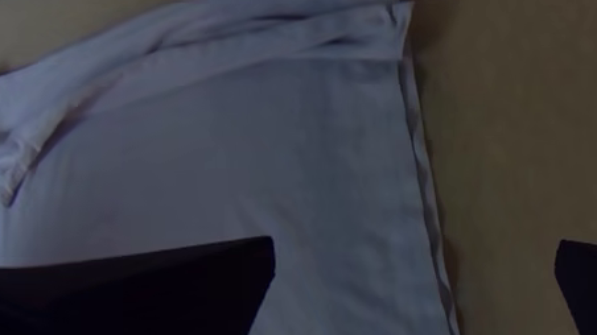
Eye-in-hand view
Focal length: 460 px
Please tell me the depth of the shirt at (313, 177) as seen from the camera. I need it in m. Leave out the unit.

0.318

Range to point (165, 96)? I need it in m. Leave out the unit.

0.383

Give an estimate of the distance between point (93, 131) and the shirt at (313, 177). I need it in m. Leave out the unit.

0.232

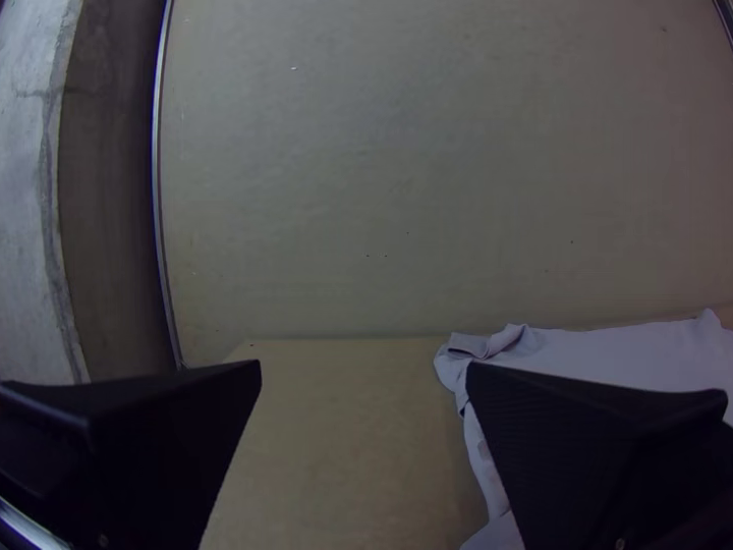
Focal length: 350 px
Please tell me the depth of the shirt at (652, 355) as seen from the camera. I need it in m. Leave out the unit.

0.377

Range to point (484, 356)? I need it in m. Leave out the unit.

0.432

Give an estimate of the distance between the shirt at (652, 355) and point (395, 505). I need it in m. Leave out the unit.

0.426

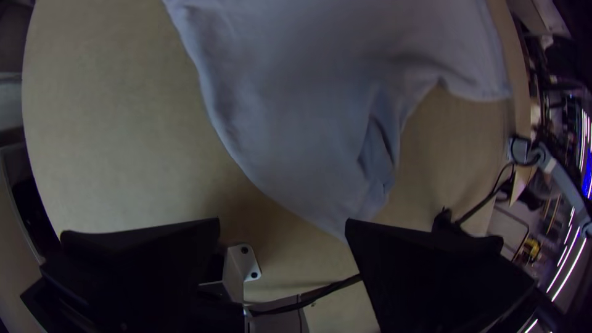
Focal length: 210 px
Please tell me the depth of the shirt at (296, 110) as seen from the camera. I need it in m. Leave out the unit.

0.188

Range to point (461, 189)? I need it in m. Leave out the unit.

0.260

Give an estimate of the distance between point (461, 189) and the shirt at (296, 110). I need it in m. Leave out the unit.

0.305

